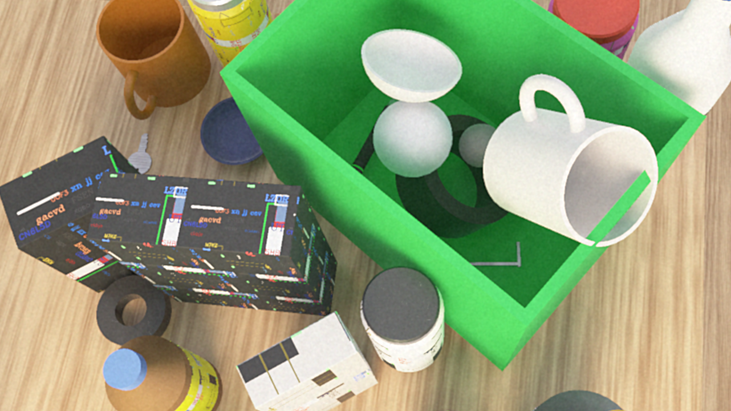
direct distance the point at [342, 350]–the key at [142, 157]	385 mm.
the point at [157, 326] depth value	735 mm.
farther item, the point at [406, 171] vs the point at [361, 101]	The point at [361, 101].
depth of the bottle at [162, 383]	604 mm.
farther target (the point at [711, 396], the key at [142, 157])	The point at [711, 396].
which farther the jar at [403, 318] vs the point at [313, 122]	The point at [313, 122].
